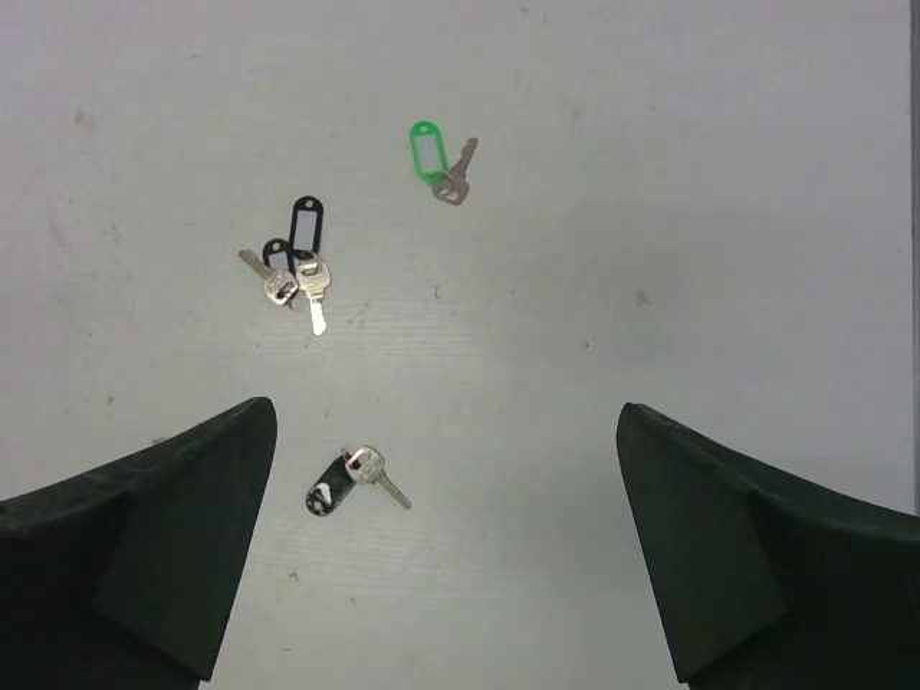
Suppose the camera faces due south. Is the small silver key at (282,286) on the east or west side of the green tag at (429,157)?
East
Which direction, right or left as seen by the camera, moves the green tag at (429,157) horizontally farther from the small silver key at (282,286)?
Right
